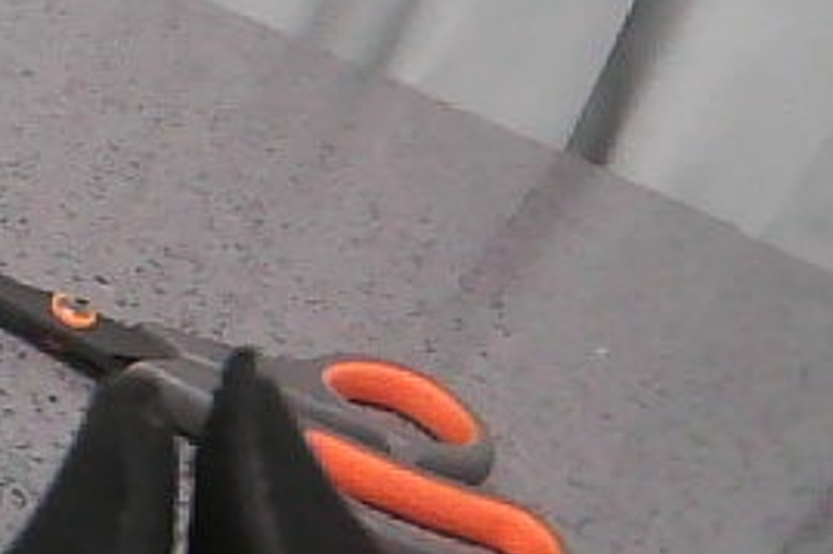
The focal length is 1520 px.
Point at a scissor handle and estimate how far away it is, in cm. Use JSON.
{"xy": [370, 400], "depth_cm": 37.2}
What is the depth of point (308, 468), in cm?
9.7
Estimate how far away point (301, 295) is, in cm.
41.4
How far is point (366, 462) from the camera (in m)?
0.328
